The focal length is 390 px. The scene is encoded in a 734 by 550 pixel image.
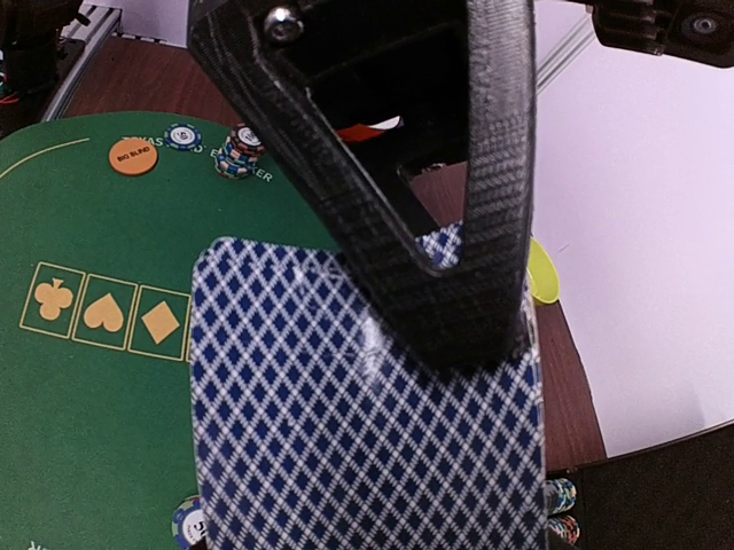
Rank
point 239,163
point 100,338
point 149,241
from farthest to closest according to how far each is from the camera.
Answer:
point 239,163 > point 149,241 > point 100,338

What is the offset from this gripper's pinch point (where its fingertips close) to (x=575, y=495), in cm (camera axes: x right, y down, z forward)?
(21.7, 18.7, 24.2)

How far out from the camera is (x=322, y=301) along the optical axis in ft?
0.206

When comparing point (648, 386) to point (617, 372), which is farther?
point (617, 372)

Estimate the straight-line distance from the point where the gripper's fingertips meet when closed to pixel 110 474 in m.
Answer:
0.218

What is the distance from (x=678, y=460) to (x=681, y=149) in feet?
1.391

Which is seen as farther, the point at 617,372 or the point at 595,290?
the point at 595,290

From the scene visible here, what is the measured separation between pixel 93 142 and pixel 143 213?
104mm

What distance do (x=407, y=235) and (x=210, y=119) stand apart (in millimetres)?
418

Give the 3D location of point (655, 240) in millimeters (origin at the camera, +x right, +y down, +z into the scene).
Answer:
(413, -46, 465)

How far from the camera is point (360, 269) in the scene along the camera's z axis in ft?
0.205

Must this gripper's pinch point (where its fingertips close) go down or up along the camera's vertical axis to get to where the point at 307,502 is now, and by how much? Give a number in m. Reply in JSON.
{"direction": "up", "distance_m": 0.020}

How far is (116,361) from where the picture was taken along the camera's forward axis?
23.3cm

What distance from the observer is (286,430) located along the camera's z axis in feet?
0.177

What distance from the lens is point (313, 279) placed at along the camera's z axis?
0.064m

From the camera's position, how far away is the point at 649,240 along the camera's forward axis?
473 millimetres

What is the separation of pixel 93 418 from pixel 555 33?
83.9 centimetres

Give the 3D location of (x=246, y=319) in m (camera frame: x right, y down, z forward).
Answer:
(-0.020, 0.008, 0.060)

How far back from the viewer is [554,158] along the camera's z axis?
630 mm

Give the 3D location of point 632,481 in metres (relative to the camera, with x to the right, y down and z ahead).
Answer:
(0.284, 0.230, 0.317)

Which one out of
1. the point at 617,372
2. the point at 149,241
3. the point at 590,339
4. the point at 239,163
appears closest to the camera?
the point at 149,241

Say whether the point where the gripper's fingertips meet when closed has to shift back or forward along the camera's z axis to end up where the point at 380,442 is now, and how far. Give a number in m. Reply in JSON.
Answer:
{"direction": "back", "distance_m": 0.037}

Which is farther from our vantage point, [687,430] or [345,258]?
[687,430]

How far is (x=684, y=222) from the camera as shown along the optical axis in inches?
16.80

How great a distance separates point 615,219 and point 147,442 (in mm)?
647

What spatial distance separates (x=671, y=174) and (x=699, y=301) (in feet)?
0.620

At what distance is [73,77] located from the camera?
31.2 centimetres
